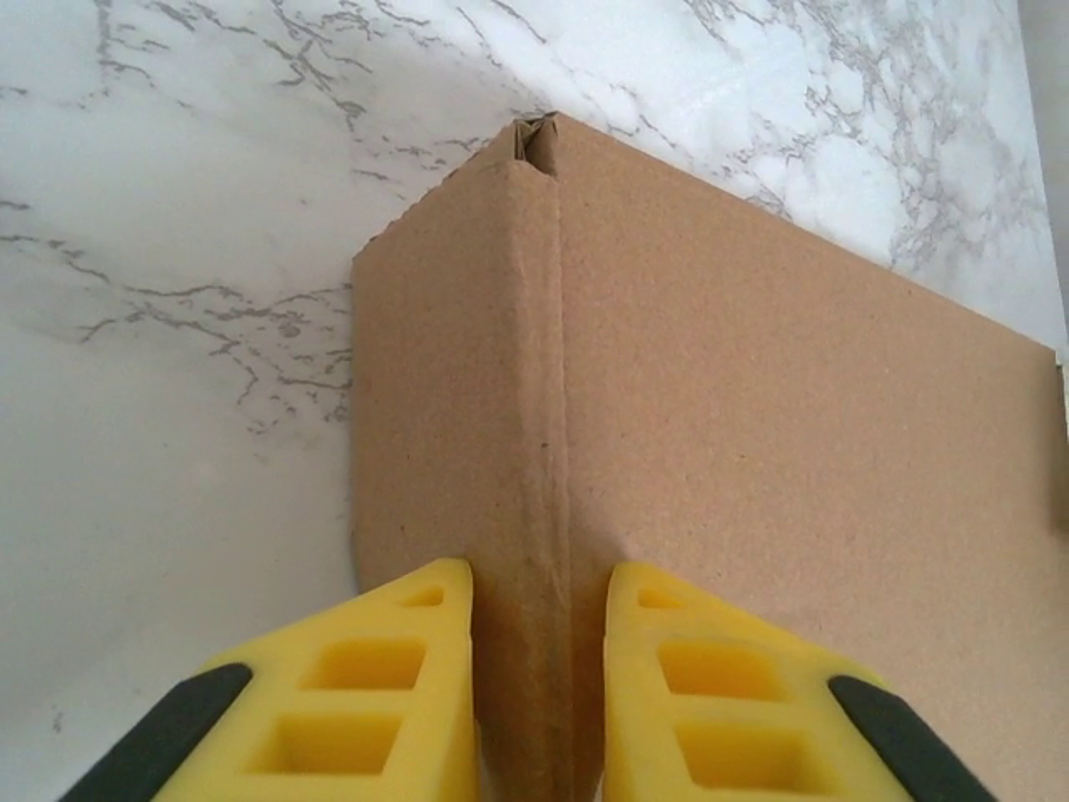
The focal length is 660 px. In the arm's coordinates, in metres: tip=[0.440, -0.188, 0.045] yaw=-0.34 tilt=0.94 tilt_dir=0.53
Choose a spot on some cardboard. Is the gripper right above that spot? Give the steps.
Cardboard: at (613, 366)
Going straight down, the gripper lands at: (404, 575)
Offset right in the picture ~ 0.004 m
Offset up in the picture ~ 0.034 m
Picture right, in the arm's axes = (cos(yaw), sin(yaw)) = (cos(-0.34), sin(-0.34)) = (0.943, -0.333)
Picture up, in the arm's axes = (-sin(yaw), cos(yaw)) = (0.333, 0.943)
Move = offset right * picture right + offset up * picture up = 0.004 * (0.943, -0.333) + 0.034 * (0.333, 0.943) = (0.015, 0.031) m
Goal = tip + move = (0.440, -0.188) + (0.015, 0.031) = (0.455, -0.157) m
Length of the move = sqrt(0.015**2 + 0.031**2) = 0.034 m
Lined up (within 0.02 m)? 0.034 >= 0.02, so no
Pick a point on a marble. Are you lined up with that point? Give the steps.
Marble: at (206, 154)
Going straight down, the gripper lands at: (404, 575)
Offset right in the picture ~ -0.041 m
Offset up in the picture ~ 0.070 m
Picture right, in the arm's axes = (cos(yaw), sin(yaw)) = (cos(-0.34), sin(-0.34)) = (0.943, -0.333)
Picture up, in the arm's axes = (-sin(yaw), cos(yaw)) = (0.333, 0.943)
Move = offset right * picture right + offset up * picture up = -0.041 * (0.943, -0.333) + 0.070 * (0.333, 0.943) = (-0.015, 0.080) m
Goal = tip + move = (0.440, -0.188) + (-0.015, 0.080) = (0.425, -0.108) m
Length of the move = sqrt((-0.015)**2 + 0.080**2) = 0.081 m
Lined up (within 0.02 m)? 0.081 >= 0.02, so no
